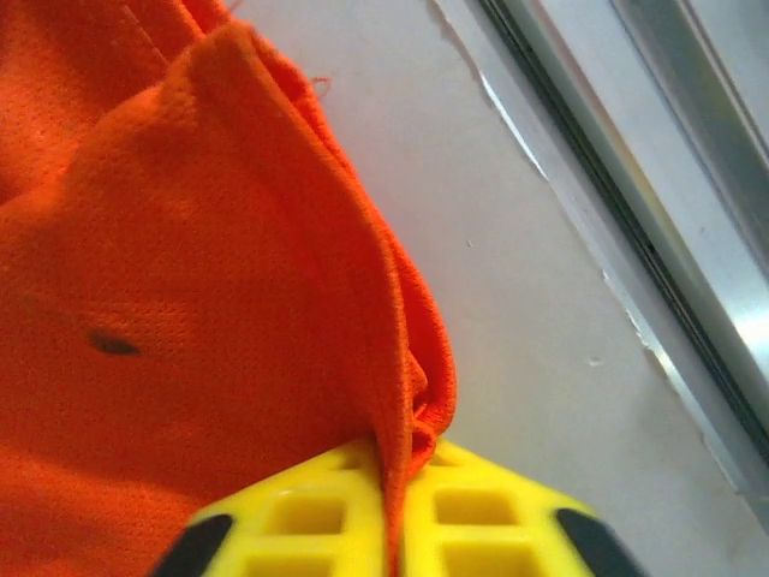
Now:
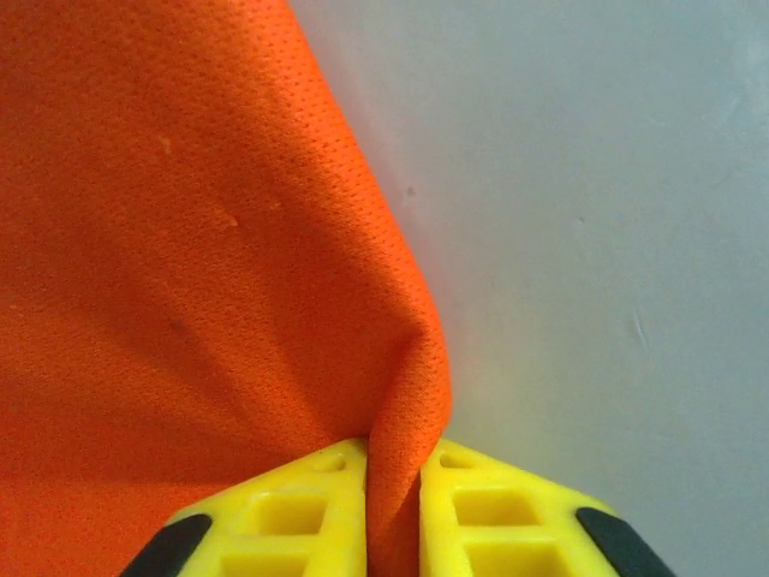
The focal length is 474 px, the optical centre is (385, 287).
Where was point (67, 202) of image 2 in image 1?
out of view
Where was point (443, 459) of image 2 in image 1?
moved
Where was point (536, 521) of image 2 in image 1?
on the gripper
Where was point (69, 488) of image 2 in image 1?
out of view
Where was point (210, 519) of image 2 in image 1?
on the gripper
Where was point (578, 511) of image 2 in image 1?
on the gripper
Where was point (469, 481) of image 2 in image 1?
on the gripper
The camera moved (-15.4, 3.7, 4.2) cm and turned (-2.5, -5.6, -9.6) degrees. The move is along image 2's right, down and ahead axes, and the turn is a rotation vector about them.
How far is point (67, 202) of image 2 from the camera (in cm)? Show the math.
Match in image 1: out of view, so can't triangulate
Depth ≈ 8.0 cm
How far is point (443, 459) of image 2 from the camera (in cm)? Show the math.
Match in image 1: it moved, so can't triangulate
Depth ≈ 8.1 cm
